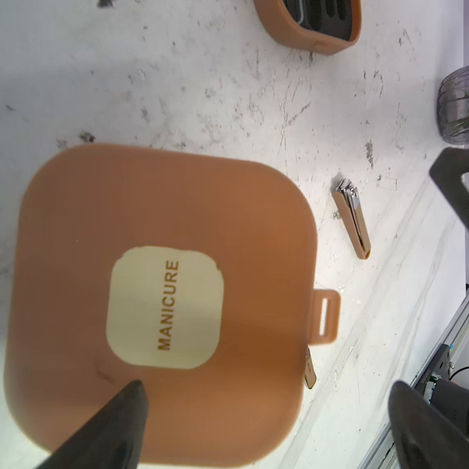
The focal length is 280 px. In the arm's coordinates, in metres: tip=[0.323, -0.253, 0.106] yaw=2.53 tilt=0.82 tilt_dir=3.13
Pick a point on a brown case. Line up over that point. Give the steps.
Brown case: at (282, 26)
Going straight down, the gripper lands at: (268, 394)
Offset right in the picture ≈ 0.071 m
Offset up in the picture ≈ 0.183 m
Picture right, in the arm's axes = (cos(yaw), sin(yaw)) = (cos(2.53), sin(2.53)) = (-0.819, 0.574)
Picture up, in the arm's axes = (-sin(yaw), cos(yaw)) = (-0.574, -0.819)
Move = offset right × picture right + offset up × picture up = 0.071 × (-0.819, 0.574) + 0.183 × (-0.574, -0.819) = (-0.163, -0.109) m
Target = tip + move = (0.323, -0.253) + (-0.163, -0.109) = (0.160, -0.362) m
Length of the move = √((-0.163)² + (-0.109)²) = 0.196 m
Lined up before the move (within 0.02 m)? 0.196 ≥ 0.02, so no
